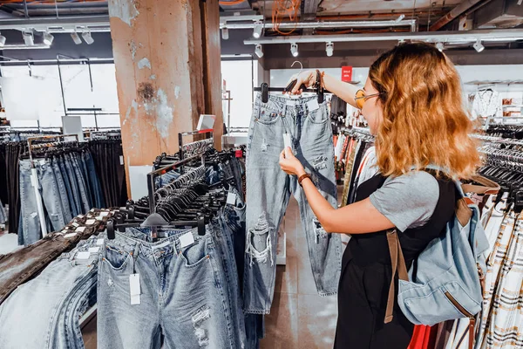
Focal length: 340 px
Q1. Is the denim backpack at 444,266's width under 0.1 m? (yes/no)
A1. no

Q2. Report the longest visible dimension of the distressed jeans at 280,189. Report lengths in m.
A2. 0.930 m

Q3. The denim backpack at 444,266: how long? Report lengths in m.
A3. 0.468 m

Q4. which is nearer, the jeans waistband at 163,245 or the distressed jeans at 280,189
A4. the jeans waistband

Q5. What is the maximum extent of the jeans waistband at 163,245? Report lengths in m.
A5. 0.330 m

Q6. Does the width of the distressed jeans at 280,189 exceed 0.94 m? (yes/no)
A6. no

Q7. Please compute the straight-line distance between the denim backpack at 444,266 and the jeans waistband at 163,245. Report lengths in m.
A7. 0.858 m

